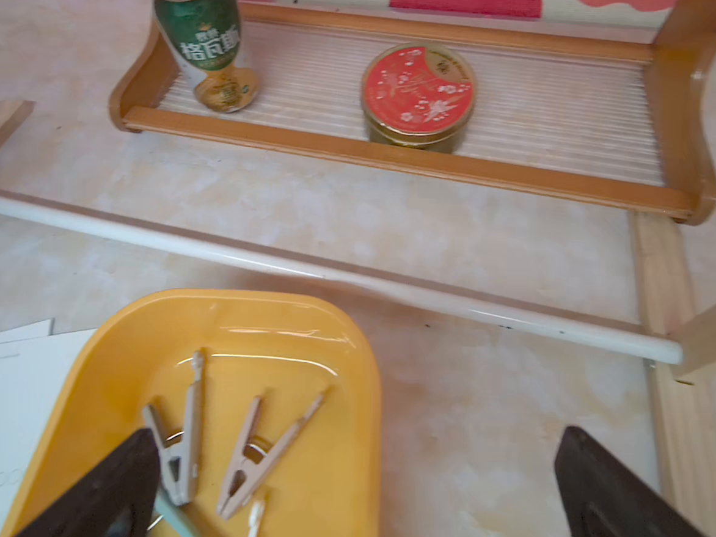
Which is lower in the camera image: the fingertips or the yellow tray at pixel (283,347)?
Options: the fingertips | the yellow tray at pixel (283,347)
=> the fingertips
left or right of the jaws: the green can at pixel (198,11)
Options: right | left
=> left
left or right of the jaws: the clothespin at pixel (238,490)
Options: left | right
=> left
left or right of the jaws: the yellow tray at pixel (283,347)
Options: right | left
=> left
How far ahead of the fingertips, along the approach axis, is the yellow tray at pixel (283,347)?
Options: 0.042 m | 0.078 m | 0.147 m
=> 0.147 m
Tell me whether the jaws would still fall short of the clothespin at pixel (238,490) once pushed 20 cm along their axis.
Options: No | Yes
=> No
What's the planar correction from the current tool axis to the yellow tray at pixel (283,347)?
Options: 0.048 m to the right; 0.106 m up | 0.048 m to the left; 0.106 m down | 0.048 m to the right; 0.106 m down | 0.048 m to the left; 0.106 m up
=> 0.048 m to the left; 0.106 m down
